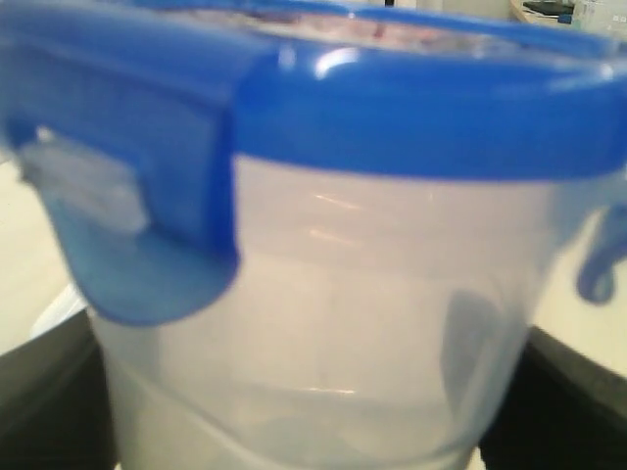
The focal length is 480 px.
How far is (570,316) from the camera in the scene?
0.977 feet

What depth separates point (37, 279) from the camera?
325mm

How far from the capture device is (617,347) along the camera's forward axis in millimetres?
276

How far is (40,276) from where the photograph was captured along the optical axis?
328mm

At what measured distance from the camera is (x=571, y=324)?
0.957 feet

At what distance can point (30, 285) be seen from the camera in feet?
1.050

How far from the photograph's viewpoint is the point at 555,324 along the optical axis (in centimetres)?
29.1

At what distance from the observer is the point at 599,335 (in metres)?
0.285
